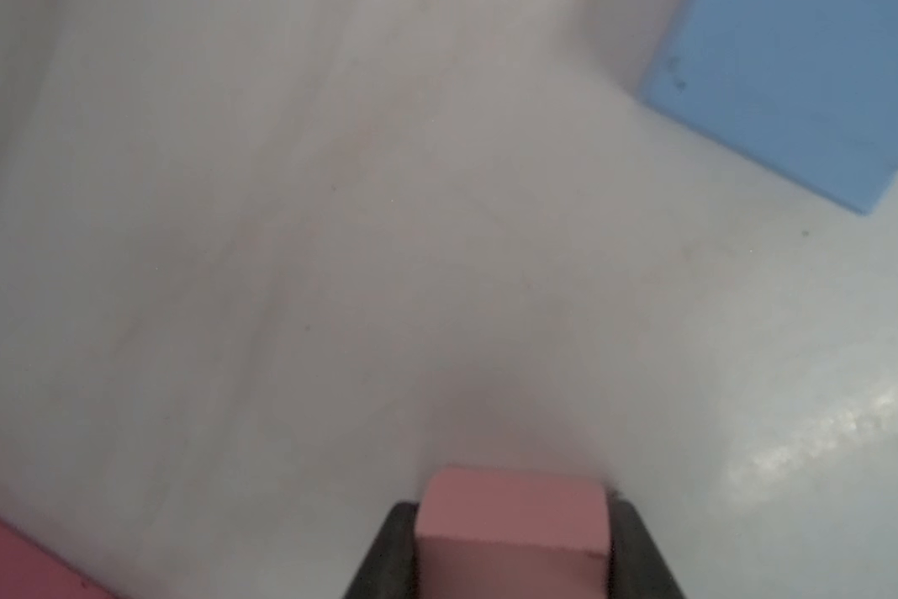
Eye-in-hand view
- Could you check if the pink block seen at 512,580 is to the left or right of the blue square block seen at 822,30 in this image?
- Left.
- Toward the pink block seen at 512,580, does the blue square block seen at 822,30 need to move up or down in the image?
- Down.
